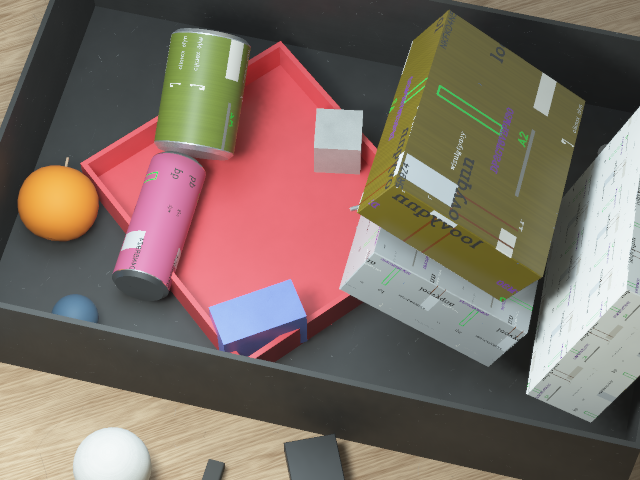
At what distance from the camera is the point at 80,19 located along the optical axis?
1761mm

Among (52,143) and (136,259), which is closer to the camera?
(136,259)

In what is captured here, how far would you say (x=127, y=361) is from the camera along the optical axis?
1.55 m

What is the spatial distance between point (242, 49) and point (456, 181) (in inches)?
10.99

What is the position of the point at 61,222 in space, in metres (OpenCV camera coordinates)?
(-0.233, -0.016, 1.621)

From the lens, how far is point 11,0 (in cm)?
181.1

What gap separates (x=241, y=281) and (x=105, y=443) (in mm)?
221

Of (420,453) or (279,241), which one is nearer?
(420,453)

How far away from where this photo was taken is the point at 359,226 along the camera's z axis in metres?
1.57

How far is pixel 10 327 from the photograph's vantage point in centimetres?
154.3

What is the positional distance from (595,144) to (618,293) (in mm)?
352

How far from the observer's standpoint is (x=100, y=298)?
164.6cm

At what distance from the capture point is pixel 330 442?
1.55 metres

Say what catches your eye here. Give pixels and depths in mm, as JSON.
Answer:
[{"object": "can", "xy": [159, 226], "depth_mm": 1618}]

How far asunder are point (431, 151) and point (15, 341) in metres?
0.40

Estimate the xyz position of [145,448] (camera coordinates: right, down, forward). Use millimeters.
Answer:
(-149, 178, 1530)

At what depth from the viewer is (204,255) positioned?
166.3 centimetres

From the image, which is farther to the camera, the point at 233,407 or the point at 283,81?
the point at 283,81
